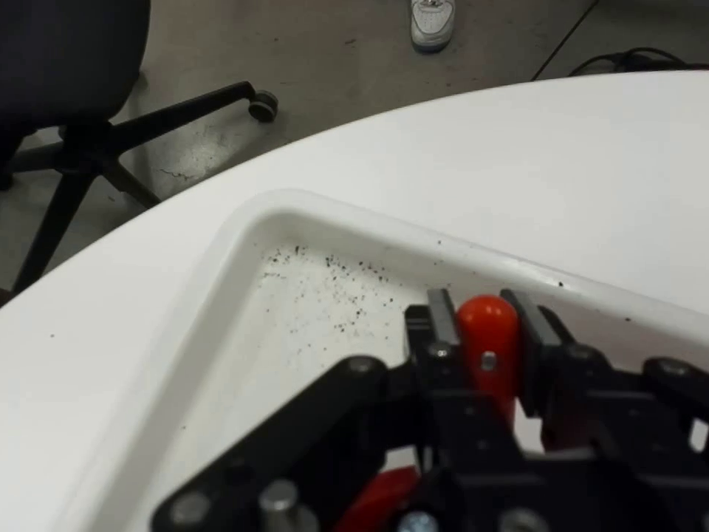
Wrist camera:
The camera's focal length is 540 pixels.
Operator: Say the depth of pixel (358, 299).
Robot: Approx. 9.8 in.
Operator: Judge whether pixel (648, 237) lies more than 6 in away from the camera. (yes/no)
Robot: Yes.
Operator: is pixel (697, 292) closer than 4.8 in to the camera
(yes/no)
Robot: No.
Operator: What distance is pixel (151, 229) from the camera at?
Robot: Approx. 11.4 in.
